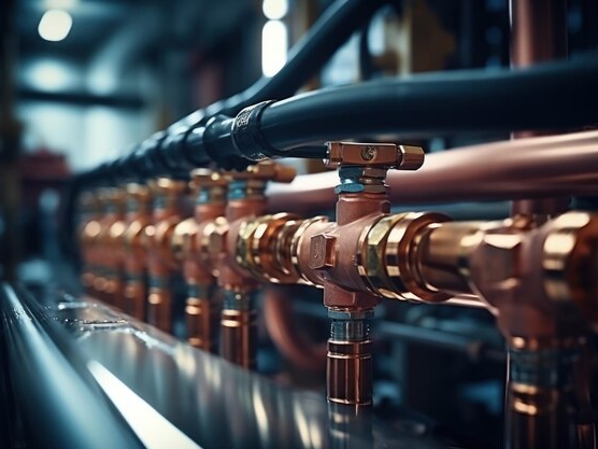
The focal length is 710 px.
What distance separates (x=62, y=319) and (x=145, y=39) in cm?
171

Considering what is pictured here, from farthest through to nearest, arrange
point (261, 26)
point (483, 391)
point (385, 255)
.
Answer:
point (261, 26), point (483, 391), point (385, 255)

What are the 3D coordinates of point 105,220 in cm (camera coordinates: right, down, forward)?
(-30, -1, 111)

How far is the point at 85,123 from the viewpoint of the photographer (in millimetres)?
2229

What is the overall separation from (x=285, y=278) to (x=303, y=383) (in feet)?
0.88

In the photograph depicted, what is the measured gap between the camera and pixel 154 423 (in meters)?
0.37

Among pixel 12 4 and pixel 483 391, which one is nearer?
pixel 483 391

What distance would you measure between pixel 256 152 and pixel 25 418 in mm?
216

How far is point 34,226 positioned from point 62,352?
170 cm

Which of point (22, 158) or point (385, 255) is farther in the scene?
point (22, 158)

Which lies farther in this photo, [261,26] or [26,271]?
[26,271]

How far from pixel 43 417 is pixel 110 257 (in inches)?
24.5

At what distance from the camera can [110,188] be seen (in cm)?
117

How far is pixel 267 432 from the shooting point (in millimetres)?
397

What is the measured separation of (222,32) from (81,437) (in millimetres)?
1892

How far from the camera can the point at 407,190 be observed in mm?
567

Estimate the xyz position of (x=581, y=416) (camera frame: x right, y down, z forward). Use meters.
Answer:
(0.17, 0.12, 0.44)

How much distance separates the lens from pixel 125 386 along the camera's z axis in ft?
1.46

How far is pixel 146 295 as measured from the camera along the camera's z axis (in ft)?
3.30

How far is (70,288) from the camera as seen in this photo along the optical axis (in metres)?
1.06

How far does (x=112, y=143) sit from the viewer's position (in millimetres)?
2205

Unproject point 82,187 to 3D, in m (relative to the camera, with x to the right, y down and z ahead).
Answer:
(-0.40, -0.07, 1.30)

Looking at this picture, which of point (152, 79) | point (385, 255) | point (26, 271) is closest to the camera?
point (385, 255)
